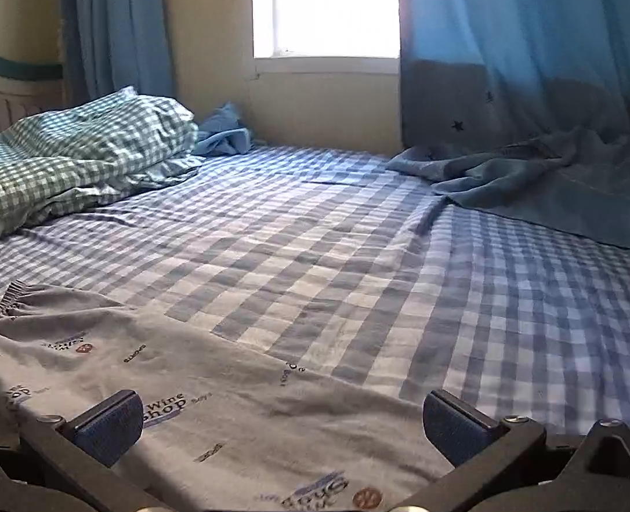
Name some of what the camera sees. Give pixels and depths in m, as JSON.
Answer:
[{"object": "bed", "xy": [394, 261], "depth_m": 0.544}, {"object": "green-checked pillow", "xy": [75, 151], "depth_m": 0.786}, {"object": "crumpled blue blanket", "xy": [586, 185], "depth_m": 0.772}, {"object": "pants", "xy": [185, 388], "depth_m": 0.323}]

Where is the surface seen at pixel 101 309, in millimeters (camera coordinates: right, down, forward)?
(-225, 55, 416)

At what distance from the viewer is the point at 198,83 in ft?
4.42

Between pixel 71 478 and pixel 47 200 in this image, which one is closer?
pixel 71 478

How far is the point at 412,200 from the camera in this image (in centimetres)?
80.4

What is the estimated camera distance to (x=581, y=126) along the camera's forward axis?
3.050 feet

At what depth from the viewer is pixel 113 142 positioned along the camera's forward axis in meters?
0.81

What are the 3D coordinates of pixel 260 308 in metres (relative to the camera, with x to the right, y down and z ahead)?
(-0.055, 0.053, 0.438)

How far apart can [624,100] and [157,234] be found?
1.13 meters

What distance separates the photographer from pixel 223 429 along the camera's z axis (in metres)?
0.28

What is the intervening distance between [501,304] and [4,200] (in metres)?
0.79

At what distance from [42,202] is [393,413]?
72.0cm

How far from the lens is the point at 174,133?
916mm

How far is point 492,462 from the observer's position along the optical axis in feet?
0.23

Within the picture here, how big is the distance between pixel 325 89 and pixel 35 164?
81.8 centimetres

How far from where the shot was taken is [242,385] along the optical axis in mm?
329

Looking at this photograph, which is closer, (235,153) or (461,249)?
(461,249)

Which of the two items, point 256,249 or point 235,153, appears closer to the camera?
point 256,249
